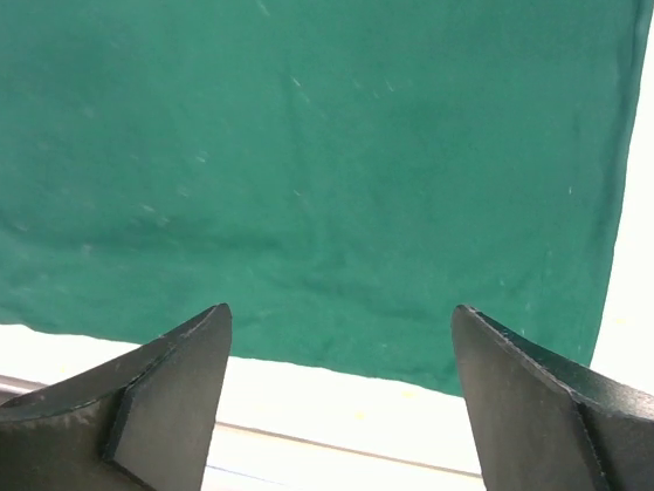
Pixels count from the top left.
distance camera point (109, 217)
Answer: 377mm
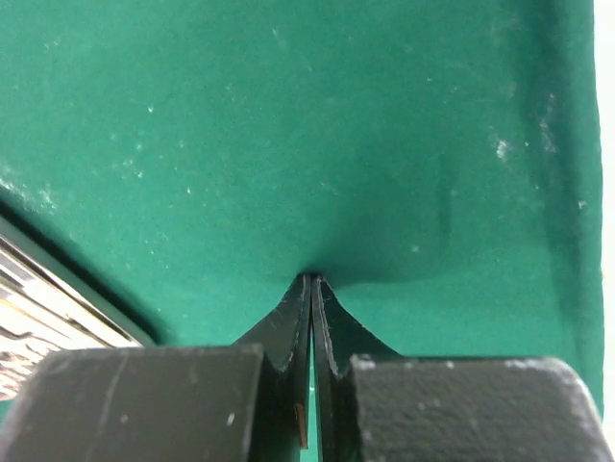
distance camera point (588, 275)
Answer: 121mm
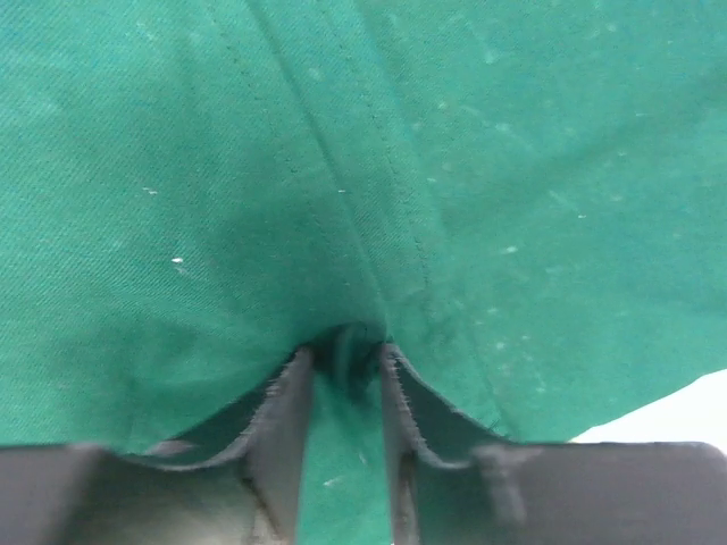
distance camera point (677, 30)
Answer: 132mm
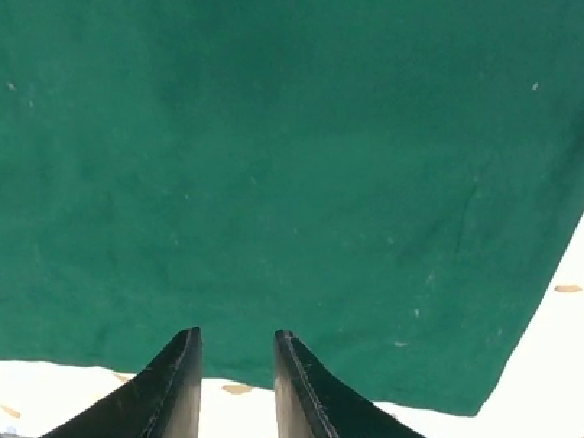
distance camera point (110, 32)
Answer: 171mm
